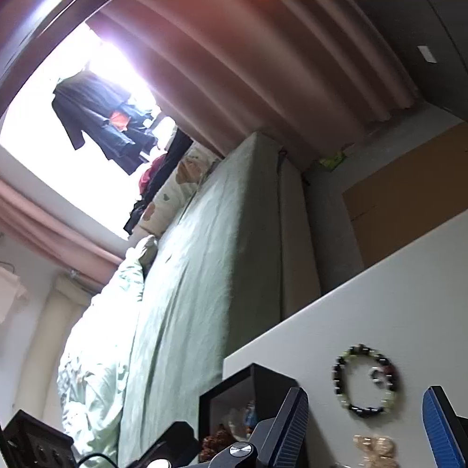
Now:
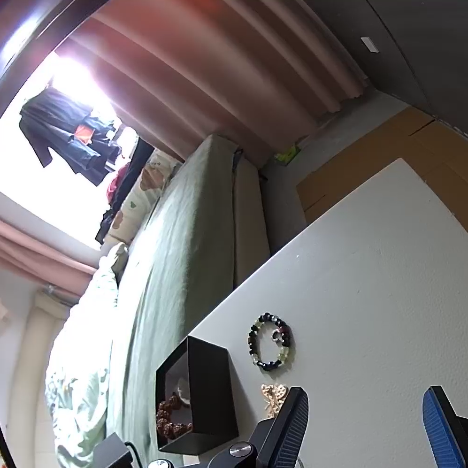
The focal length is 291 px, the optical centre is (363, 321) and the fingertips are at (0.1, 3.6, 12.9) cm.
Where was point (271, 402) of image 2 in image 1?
[371, 458]
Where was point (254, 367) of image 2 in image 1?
[341, 410]
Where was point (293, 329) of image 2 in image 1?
[402, 369]
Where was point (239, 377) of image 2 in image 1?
[316, 419]
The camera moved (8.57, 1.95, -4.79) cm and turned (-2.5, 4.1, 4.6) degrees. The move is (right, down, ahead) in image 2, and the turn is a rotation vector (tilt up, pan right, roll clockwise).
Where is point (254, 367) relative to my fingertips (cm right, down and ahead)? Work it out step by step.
Match in image 1: (341, 410)
Lens distortion: too large to triangulate
Depth by eye ~ 29.3 cm
Right of the camera ~ -11.7 cm
Down from the camera ~ 4.9 cm
From the fingertips = (right, down, depth) - fingertips = (-11.7, 4.9, 29.3) - (0.1, 3.6, 12.9) = (-11.8, 1.3, 16.4) cm
Between the fingers? no
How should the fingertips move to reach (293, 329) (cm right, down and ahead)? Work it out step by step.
Match in image 1: (402, 369)
Lens distortion: small
With the camera's turn undone = (402, 369) rotated by (2.5, -4.1, -4.6) degrees = (384, 353)
Parallax in x = 384 - 293 = 91 px
Pixels from centre = 384 - 363 = 21 px
Depth = (focal length * move right - pixels from centre * move ahead) / parallax = (291 * 8.57 - 21 * (-4.79)) / 91 = (2493.87 - (-100.59)) / 91 = 2594.46 / 91 = 28.5 cm
Right of the camera = (x - centre x) * depth / focal length = (293 - 363) * 28.5 / 291 = -6.9 cm
Down from the camera = (y - centre y) * depth / focal length = (329 - 321) * 28.5 / 291 = 0.8 cm
From the fingertips = (right, down, depth) - fingertips = (-6.9, 0.8, 28.5) - (0.1, 3.6, 12.9) = (-7.0, -2.8, 15.6) cm
Between the fingers? no
